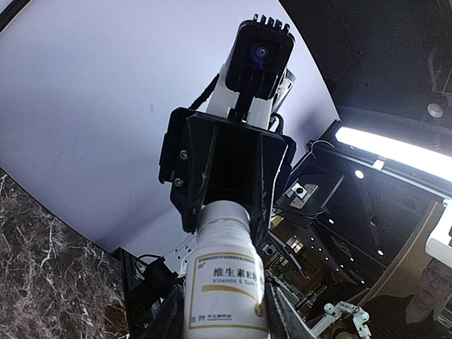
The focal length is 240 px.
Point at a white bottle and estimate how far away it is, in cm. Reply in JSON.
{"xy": [224, 307], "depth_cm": 7.2}
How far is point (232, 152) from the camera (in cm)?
17.6
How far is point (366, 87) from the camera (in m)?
2.594
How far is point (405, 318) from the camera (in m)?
0.646
